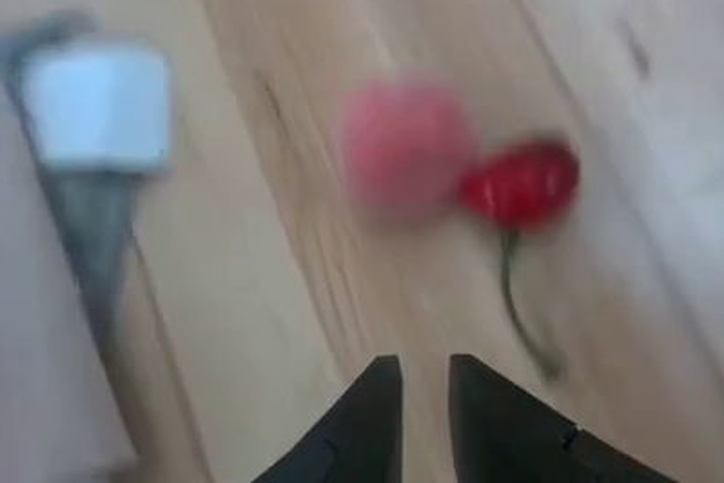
<question>To grasp the red cherry located at x=518, y=191, what opening width is needed in inches? Answer in a sentence.</question>
<answer>From the image, the width of the red cherry located at x=518, y=191 is estimated at 0.9 inches.</answer>
<question>the depth at the red cherry located at x=518, y=191 in inches? Answer in a sentence.</question>
<answer>The scene depth at the red cherry located at x=518, y=191 is 4.8 inches.</answer>
